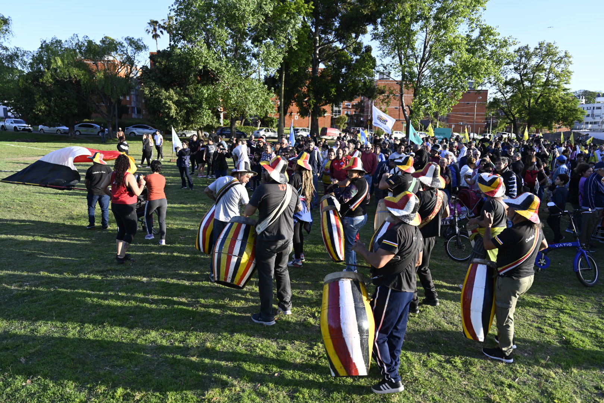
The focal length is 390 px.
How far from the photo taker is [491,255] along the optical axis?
4.93m

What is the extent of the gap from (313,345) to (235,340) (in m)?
0.98

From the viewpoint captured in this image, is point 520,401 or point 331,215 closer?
point 520,401

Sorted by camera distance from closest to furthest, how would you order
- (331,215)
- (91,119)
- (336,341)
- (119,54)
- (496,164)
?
(336,341), (331,215), (496,164), (119,54), (91,119)

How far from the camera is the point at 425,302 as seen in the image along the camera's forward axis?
5.89 metres

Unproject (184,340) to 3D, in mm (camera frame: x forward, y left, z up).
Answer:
(4777, 1443, -1714)

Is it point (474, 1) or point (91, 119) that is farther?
point (91, 119)

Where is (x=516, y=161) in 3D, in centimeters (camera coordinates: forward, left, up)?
(1078, -597, 110)

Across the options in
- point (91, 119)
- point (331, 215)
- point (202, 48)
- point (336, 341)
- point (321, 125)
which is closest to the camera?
point (336, 341)

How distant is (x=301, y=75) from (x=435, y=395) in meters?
37.3

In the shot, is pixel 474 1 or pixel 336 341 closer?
pixel 336 341

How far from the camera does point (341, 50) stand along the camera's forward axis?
3900cm

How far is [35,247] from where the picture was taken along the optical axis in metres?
7.91

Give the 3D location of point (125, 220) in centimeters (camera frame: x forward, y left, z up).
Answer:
(694, 315, -34)

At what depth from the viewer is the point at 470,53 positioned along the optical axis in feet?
108

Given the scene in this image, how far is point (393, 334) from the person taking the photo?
391 cm

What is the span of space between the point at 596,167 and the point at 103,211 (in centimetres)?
1122

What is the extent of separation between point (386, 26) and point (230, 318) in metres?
32.5

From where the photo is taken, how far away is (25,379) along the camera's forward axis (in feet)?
13.1

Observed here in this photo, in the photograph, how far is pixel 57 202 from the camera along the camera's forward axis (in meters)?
12.0

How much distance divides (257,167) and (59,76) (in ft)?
103

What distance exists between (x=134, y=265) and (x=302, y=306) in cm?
339

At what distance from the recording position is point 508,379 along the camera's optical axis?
4230mm
